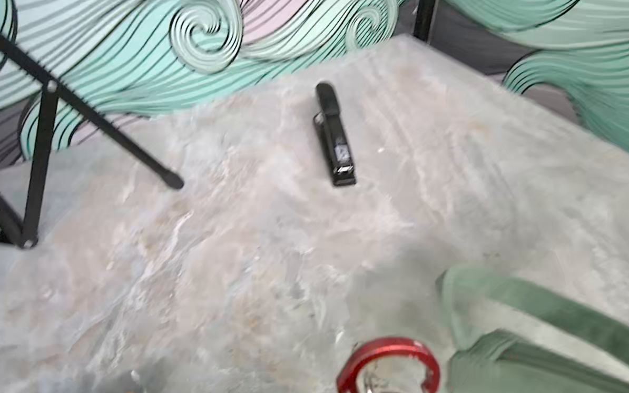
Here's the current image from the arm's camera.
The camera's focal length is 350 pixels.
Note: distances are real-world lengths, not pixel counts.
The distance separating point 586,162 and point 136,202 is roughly 62.6 centimetres.
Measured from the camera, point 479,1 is 69.1 centimetres away.
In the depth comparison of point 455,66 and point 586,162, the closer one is point 586,162.
